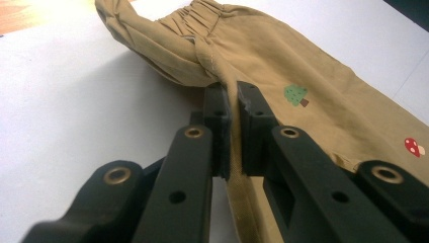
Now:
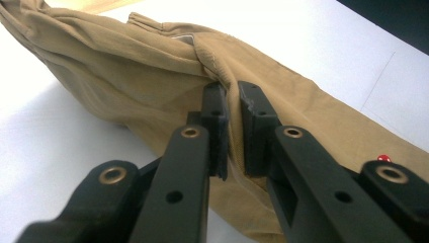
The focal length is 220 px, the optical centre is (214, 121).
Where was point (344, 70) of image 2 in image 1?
[379, 61]
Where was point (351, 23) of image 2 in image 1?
[389, 19]
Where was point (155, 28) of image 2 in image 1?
[218, 9]
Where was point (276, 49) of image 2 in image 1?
[319, 36]
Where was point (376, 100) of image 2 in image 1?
[408, 91]
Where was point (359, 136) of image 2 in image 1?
[389, 119]
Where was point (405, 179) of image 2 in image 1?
on the gripper
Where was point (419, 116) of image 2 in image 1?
out of view
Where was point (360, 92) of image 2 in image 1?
[393, 83]
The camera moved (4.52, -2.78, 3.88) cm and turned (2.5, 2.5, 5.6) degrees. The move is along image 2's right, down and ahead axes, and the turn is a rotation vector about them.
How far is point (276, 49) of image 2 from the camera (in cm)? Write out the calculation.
In image 1: (319, 36)
Lens distortion: small
Without the rotation = (319, 36) rotated by (-2.5, -2.5, -5.6) degrees = (298, 39)
Parallax in x = 298 - 276 = 22 px
Pixels from centre = 298 - 214 = 84 px
Depth = (focal length * move right - pixels from centre * move ahead) / parallax = (220 * 4.52 - 84 * 3.88) / 22 = (994.4 - 325.92) / 22 = 668.48 / 22 = 30.4 cm
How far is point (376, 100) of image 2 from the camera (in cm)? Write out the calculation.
In image 1: (408, 91)
Lens distortion: small
Without the rotation = (408, 91) rotated by (-2.5, -2.5, -5.6) degrees = (387, 84)
Parallax in y = 84 - 100 = -16 px
Pixels from centre = 84 - 121 = -37 px
Depth = (focal length * move down - pixels from centre * move ahead) / parallax = (220 * (-2.78) - (-37) * 3.88) / (-16) = (-611.6 - (-143.56)) / (-16) = -468.04 / (-16) = 29.3 cm
